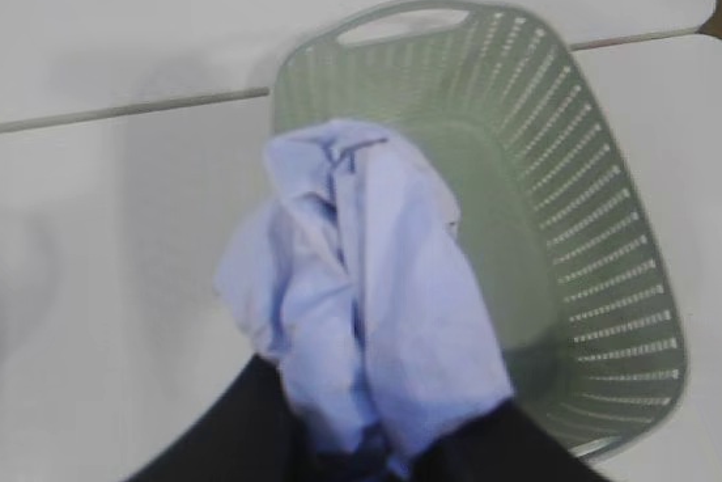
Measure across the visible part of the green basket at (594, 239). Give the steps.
Real span ≈ 20.9 cm
Edges: (354, 17), (686, 380)
Span in the image = √((686 - 354)² + (380 - 17)²) = 492 px
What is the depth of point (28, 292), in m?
0.347
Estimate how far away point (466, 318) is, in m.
0.095
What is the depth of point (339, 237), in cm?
10.1
